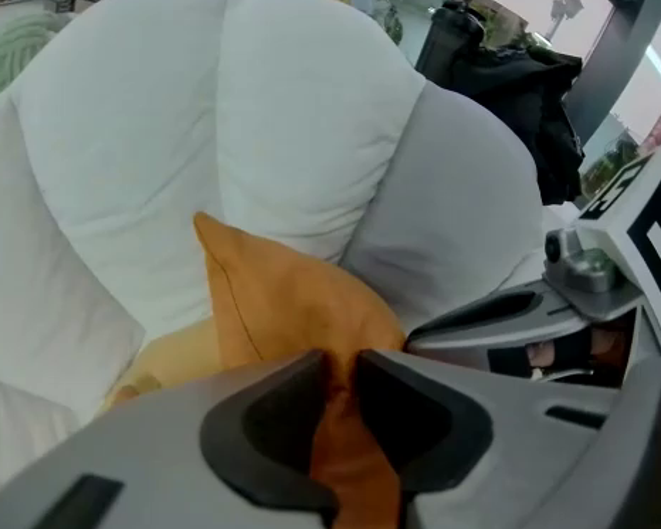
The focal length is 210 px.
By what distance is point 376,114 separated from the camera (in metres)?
0.177

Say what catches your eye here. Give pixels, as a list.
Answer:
- orange cushion (287, 299)

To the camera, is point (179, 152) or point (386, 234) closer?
point (179, 152)

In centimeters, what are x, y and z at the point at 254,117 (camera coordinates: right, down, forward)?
(-7.1, -13.3, 16.5)

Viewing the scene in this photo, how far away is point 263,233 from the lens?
0.706ft

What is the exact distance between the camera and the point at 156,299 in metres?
0.200

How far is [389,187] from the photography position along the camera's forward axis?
0.698 ft

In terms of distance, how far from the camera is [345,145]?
0.183 meters

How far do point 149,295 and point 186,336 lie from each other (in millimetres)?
63

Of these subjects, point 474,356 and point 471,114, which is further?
point 471,114

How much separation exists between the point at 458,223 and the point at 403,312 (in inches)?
4.79

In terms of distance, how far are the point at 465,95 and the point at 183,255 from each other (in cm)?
39.1

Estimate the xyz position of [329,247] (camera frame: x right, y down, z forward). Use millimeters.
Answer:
(-1, -19, 243)

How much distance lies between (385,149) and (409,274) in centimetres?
13.7

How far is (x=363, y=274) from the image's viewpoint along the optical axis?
0.248 m

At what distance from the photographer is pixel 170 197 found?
0.167 m

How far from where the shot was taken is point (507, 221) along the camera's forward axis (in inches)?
7.94
